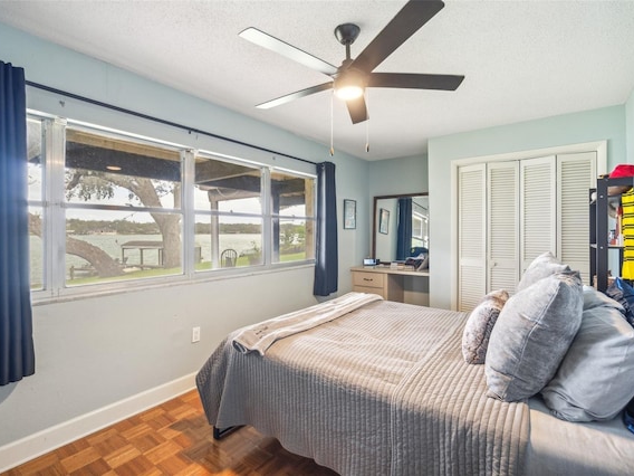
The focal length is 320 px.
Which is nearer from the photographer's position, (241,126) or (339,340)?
(339,340)

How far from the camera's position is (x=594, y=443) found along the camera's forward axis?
101cm

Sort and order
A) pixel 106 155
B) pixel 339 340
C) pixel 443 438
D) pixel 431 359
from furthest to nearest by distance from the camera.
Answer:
pixel 106 155, pixel 339 340, pixel 431 359, pixel 443 438

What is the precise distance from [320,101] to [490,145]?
6.57 ft

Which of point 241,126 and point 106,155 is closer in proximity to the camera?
point 106,155

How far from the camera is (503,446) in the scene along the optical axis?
107 centimetres

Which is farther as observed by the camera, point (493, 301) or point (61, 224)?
point (61, 224)

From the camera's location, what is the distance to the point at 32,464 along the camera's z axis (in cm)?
181

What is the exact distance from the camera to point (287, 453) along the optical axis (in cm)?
187

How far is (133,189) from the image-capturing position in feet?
7.94

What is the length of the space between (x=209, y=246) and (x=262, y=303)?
0.86 m

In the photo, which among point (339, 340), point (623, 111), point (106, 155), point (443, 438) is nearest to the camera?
point (443, 438)

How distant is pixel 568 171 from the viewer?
10.5ft

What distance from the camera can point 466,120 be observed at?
3.28 meters

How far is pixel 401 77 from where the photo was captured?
5.64 ft

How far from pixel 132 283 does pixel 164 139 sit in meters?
1.13

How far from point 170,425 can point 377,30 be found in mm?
2796

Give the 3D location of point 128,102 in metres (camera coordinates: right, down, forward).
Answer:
(-1.36, -0.98, 2.31)

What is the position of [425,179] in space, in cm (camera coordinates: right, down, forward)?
(153, -83, 454)

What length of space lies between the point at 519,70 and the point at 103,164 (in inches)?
119

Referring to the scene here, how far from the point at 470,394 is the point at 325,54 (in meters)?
2.04

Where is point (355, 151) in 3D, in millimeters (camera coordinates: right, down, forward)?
(532, -1203, 4471)

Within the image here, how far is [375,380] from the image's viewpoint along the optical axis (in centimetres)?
142
